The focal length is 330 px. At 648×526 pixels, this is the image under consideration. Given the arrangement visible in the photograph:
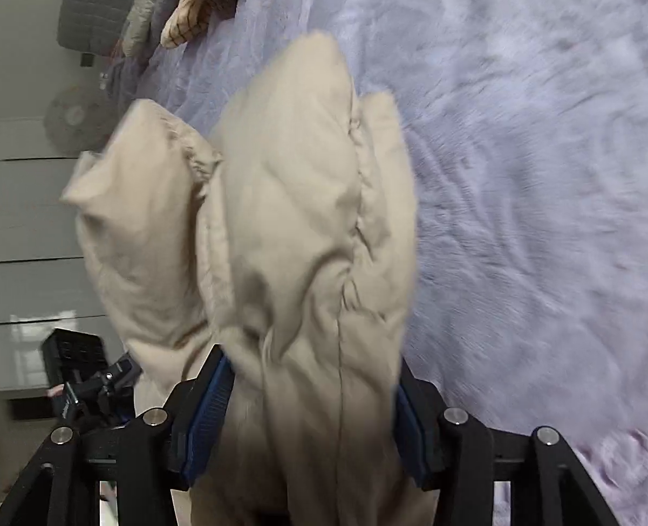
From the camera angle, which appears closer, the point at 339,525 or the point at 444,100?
the point at 339,525

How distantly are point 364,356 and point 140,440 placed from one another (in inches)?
2.45

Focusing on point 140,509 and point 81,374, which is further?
point 81,374

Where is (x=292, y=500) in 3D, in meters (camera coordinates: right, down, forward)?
(-0.009, 0.076, 0.086)

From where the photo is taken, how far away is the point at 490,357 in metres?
0.13

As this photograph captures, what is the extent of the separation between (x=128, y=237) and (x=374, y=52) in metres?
0.16

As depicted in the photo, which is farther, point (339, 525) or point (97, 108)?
point (97, 108)

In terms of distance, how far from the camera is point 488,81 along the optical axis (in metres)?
0.12

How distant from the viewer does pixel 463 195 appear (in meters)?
0.13

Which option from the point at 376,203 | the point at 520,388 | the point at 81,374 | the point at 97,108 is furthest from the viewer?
the point at 97,108

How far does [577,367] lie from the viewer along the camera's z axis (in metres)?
0.10

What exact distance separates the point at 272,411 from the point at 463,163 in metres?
0.12

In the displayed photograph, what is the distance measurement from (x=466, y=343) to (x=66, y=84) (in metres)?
2.51

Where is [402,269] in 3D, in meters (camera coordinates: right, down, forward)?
(0.022, 0.002, 0.092)

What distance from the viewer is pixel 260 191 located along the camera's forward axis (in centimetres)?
9.5

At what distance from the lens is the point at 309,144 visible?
0.301ft

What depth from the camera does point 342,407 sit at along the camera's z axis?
87mm

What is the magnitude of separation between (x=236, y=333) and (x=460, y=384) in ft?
0.35

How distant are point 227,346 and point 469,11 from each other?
18.3cm

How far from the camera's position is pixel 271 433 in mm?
92

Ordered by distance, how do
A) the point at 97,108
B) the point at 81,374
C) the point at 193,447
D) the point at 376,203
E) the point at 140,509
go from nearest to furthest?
the point at 140,509, the point at 193,447, the point at 376,203, the point at 81,374, the point at 97,108

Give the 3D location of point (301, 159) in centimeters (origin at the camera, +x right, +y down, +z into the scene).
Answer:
(-0.6, -2.9, 9.2)

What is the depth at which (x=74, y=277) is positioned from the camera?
1626mm
